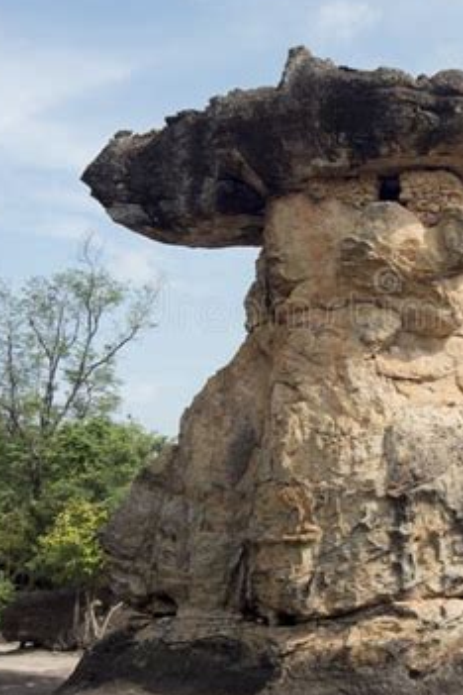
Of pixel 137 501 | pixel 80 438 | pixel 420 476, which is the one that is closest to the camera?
pixel 420 476

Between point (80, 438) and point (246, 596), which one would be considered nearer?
point (246, 596)

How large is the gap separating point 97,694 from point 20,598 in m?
11.2

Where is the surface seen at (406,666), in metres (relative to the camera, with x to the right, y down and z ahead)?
(1.93, 3.49, 12.13)

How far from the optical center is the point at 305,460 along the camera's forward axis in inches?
522

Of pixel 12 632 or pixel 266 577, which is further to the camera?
pixel 12 632

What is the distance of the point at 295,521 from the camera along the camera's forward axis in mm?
12991

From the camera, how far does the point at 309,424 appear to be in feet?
44.0

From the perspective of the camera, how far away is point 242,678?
12.7 m

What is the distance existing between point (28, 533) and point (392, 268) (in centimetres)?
1739

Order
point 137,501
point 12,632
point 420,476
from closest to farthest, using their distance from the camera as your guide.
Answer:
point 420,476 < point 137,501 < point 12,632

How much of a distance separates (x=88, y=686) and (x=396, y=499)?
4495 millimetres

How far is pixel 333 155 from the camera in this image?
1370 centimetres

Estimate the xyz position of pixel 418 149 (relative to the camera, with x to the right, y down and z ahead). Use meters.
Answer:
(2.33, -2.47, 13.54)

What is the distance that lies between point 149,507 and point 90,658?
6.78ft

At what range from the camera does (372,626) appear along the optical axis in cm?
1238

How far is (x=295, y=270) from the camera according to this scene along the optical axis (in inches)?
556

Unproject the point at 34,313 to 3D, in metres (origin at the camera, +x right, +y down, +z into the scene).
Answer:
(-5.98, -1.05, 34.13)

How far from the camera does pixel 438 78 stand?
13.5 meters

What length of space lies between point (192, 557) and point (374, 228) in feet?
15.7

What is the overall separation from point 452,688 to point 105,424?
1768 cm

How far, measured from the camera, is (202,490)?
14709mm
